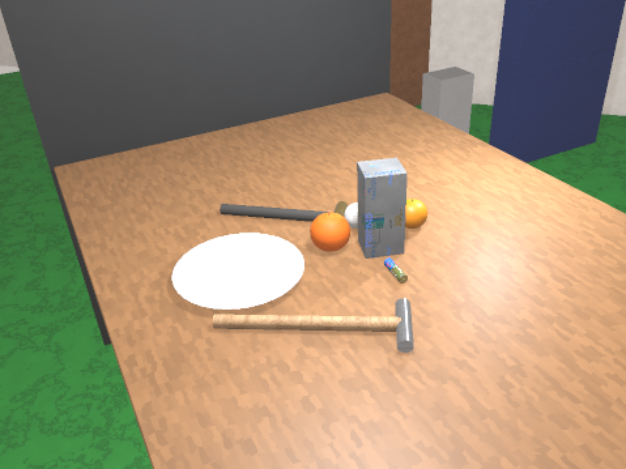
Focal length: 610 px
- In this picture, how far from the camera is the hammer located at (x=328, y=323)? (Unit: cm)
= 103.2
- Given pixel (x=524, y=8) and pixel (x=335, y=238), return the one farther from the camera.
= pixel (x=524, y=8)
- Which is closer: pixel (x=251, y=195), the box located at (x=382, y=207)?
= box located at (x=382, y=207)
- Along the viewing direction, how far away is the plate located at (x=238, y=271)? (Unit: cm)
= 120.6
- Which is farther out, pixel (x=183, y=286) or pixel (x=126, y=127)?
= pixel (x=126, y=127)
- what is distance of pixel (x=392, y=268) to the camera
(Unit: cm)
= 116.8
